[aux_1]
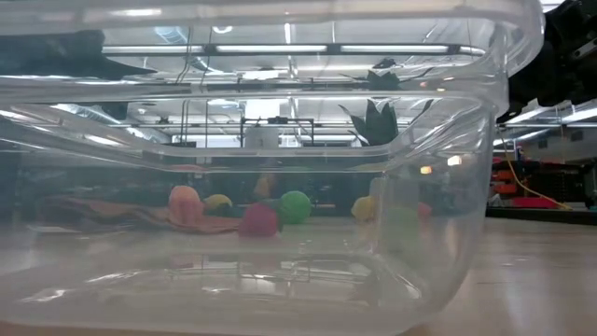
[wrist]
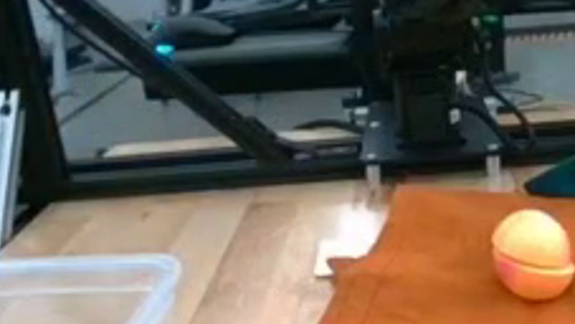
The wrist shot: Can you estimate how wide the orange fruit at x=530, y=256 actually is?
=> 4.7 cm.
